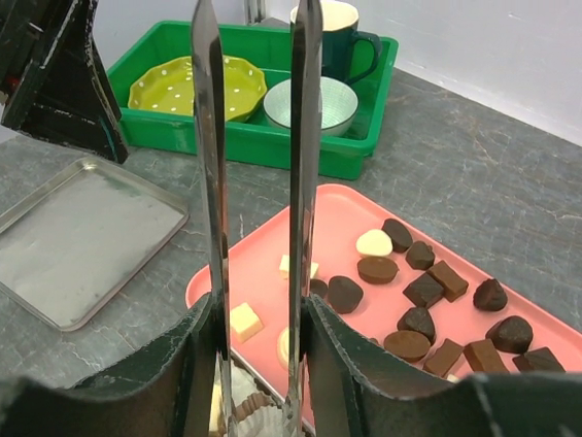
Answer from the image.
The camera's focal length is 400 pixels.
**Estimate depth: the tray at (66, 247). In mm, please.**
~431mm

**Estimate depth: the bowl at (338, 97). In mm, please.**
~490mm

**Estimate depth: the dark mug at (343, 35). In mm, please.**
~472mm

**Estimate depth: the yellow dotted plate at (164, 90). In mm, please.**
~595mm

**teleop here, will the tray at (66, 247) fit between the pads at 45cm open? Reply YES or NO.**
YES

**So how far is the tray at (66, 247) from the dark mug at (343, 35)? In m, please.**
~0.398m

